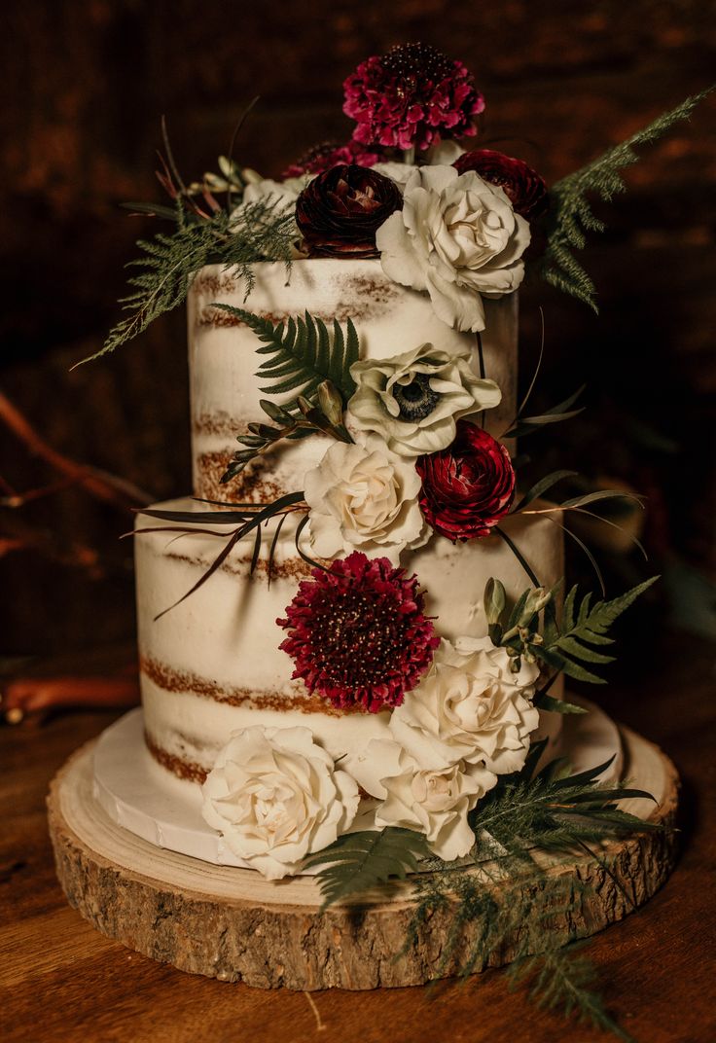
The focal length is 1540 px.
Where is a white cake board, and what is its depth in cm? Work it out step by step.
Location: (181, 801)
Edges: (98, 801), (619, 747)
Apparent size = √((619 − 98)² + (801 − 747)²) = 524 px
Actual size ≈ 26.5 cm
Depth = focal length × actual size ÷ apparent size = 1540 × 26.5 ÷ 524 = 77.9 cm
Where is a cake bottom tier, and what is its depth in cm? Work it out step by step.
Location: (245, 637)
Edges: (142, 663), (560, 571)
Apparent size = √((560 − 142)² + (663 − 571)²) = 428 px
Actual size ≈ 20.5 cm
Depth = focal length × actual size ÷ apparent size = 1540 × 20.5 ÷ 428 = 73.8 cm
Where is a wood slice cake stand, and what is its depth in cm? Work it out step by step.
Location: (288, 911)
Edges: (69, 900), (662, 880)
Apparent size = √((662 − 69)² + (900 − 880)²) = 593 px
Actual size ≈ 27.0 cm
Depth = focal length × actual size ÷ apparent size = 1540 × 27.0 ÷ 593 = 70.1 cm
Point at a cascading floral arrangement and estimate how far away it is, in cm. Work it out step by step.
Location: (395, 482)
Edges: (388, 58), (403, 869)
Apparent size = √((403 − 388)² + (869 − 58)²) = 811 px
Actual size ≈ 36.5 cm
Depth = focal length × actual size ÷ apparent size = 1540 × 36.5 ÷ 811 = 69.3 cm
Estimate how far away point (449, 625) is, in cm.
72.7
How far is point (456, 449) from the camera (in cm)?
69.8
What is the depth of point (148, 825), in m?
0.742
